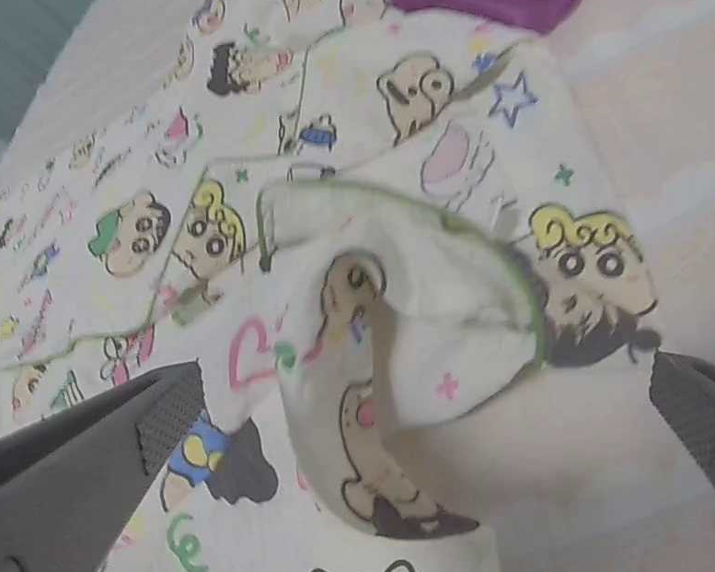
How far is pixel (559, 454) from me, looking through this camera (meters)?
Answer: 0.127 meters.
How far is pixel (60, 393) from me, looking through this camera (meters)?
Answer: 0.258 meters.
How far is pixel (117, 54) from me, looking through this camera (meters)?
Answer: 0.538 meters.
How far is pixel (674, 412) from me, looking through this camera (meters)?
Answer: 0.086 meters.
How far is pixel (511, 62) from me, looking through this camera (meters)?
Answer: 0.171 meters.
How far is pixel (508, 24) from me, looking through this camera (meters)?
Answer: 0.186 meters.
